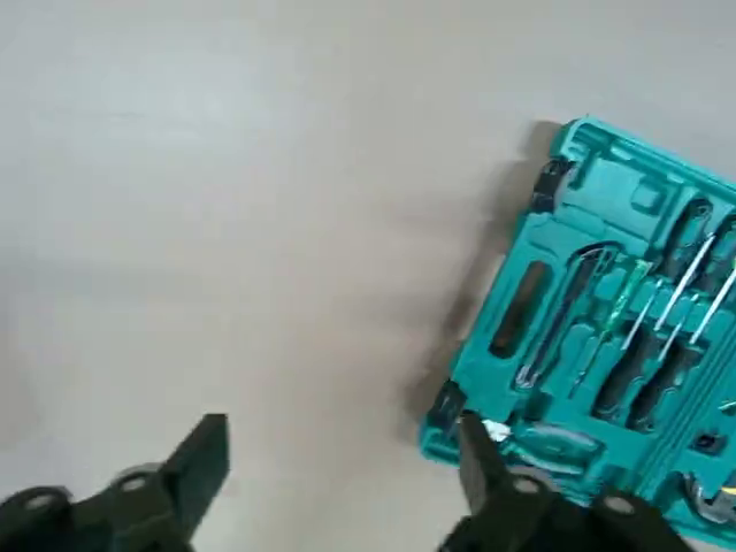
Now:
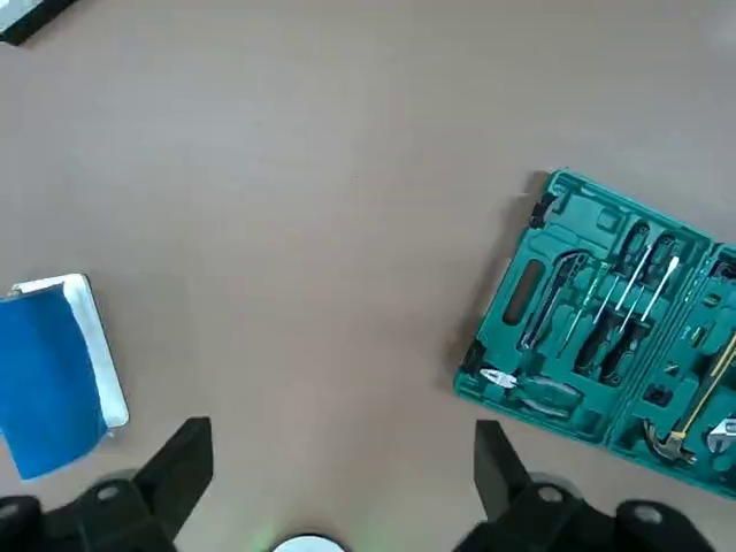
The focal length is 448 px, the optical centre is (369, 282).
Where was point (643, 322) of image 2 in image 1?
[693, 345]
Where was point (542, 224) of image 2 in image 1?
[551, 207]
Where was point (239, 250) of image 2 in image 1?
[84, 256]
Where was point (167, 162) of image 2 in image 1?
out of view
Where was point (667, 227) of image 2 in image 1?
[734, 203]
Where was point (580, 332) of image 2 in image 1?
[602, 363]
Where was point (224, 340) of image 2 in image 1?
[80, 389]
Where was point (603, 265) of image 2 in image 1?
[639, 264]
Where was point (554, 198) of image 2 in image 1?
[571, 165]
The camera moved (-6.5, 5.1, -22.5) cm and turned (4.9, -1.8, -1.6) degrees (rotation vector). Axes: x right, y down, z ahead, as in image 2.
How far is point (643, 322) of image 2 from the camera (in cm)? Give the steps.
In image 1: (693, 345)
Lens distortion: small
Corrected for the turn = (693, 345) rotated by (-4.9, 1.8, 1.6) degrees = (718, 396)
Parallax in x = 718 - 643 = 75 px
Pixels from centre = 718 - 369 = 349 px
Depth = (focal length * move right - pixels from centre * move ahead) / parallax = (448 * (-6.5) - 349 * (-22.5)) / 75 = (-2912 - (-7852.5)) / 75 = 4940.5 / 75 = 65.9 cm
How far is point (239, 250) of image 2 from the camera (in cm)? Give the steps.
In image 1: (84, 256)
Lens distortion: small
Corrected for the turn = (84, 256) rotated by (-4.9, 1.8, 1.6) degrees = (104, 287)
Parallax in x = 104 - 239 = -135 px
Pixels from centre = 104 - 369 = -265 px
Depth = (focal length * move right - pixels from centre * move ahead) / parallax = (448 * (-6.5) - (-265) * (-22.5)) / (-135) = (-2912 - 5962.5) / (-135) = -8874.5 / (-135) = 65.7 cm
